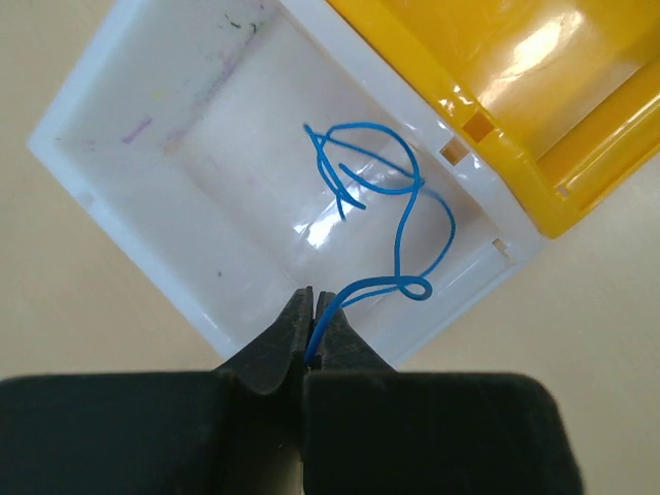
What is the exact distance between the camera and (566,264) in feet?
0.632

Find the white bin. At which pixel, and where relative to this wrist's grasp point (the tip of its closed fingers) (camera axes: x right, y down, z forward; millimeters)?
(197, 175), offset (-71, -60, 79)

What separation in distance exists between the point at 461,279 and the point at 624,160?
7.2 centimetres

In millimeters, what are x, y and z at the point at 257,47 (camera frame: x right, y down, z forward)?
(-39, -106, 208)

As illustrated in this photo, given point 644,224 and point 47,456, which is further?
point 644,224

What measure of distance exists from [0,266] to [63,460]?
327 mm

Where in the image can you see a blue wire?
(404, 217)

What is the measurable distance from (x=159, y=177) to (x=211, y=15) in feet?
0.268

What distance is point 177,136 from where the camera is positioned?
22.5 cm

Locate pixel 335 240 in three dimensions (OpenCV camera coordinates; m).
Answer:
(0.001, -0.007, 0.217)

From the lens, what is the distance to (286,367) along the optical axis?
7.8 cm

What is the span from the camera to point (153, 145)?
0.707 ft

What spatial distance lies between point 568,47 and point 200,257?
0.190 m

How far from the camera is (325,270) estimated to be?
0.222 metres

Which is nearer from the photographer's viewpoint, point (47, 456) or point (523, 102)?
point (47, 456)

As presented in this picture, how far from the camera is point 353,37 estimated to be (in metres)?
0.128

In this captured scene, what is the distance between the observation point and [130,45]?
0.505 feet

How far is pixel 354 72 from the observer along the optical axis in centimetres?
13.0

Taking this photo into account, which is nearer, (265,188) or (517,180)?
(517,180)
